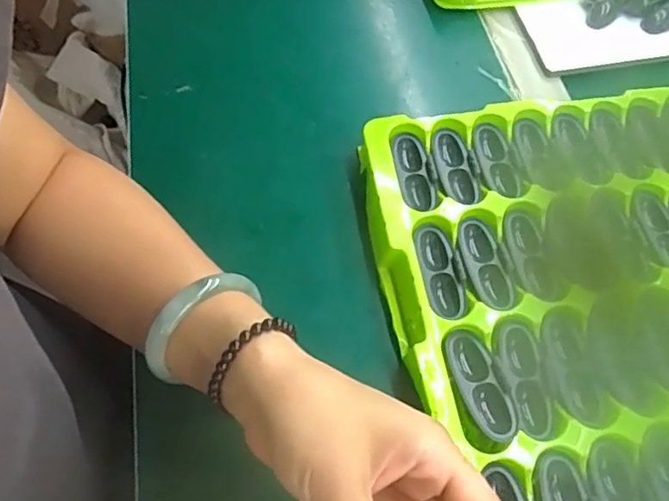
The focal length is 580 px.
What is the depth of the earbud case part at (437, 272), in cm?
36.6
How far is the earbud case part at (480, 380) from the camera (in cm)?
32.7
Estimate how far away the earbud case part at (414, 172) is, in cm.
40.3
